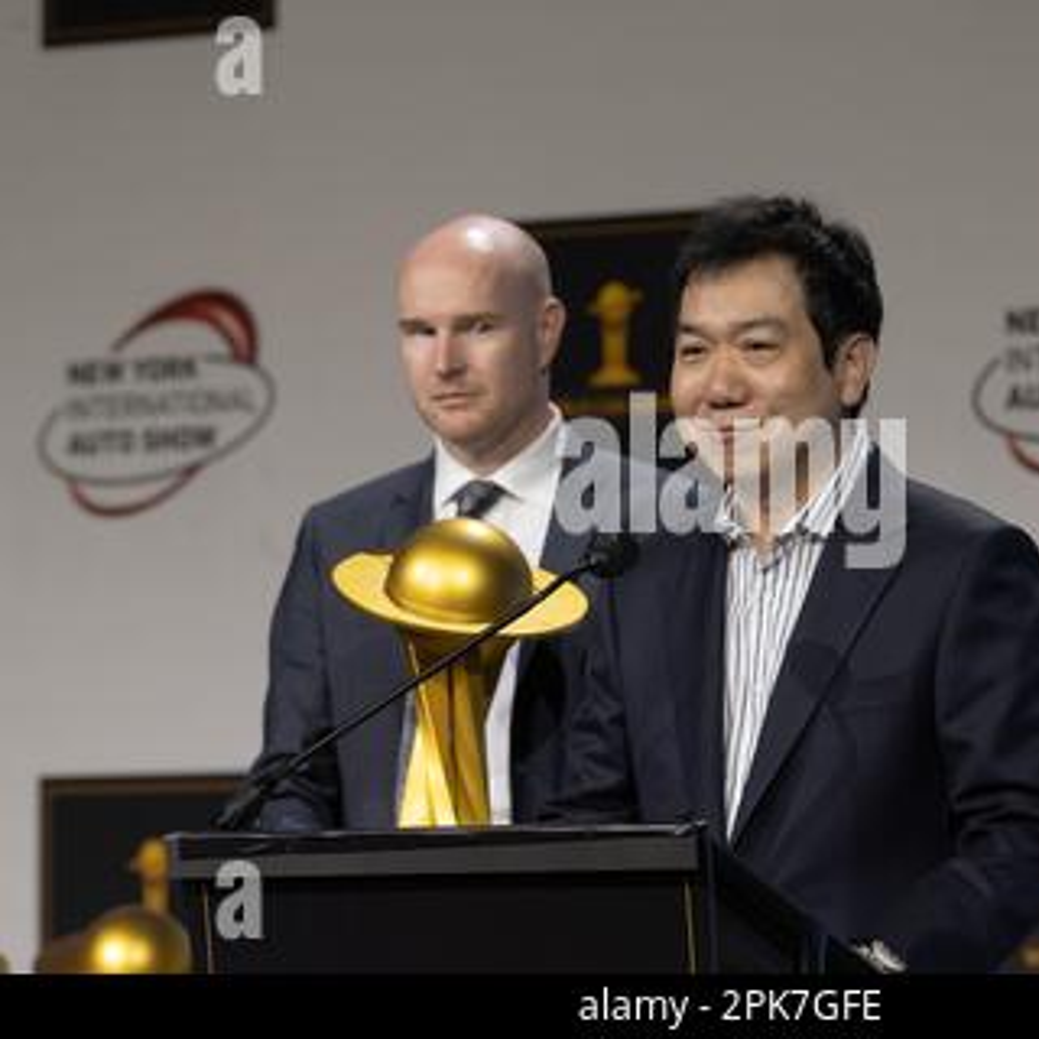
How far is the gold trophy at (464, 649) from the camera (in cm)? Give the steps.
Edges: (459, 517), (459, 827)
Actual span parallel to the image plane ~ 28.7 cm
Span in the image = 827 - 517 = 310 px
Focal length ~ 5970 px
Depth = focal length * actual span / span in the image = 5970 * 28.7 / 310 = 552.7 cm
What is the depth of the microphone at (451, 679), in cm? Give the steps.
Edges: (217, 825), (629, 536)
Actual span parallel to the image plane ~ 42.6 cm
Span in the image = sqrt((629 - 217)**2 + (825 - 536)**2) = 503 px
Depth = focal length * actual span / span in the image = 5970 * 42.6 / 503 = 505.6 cm
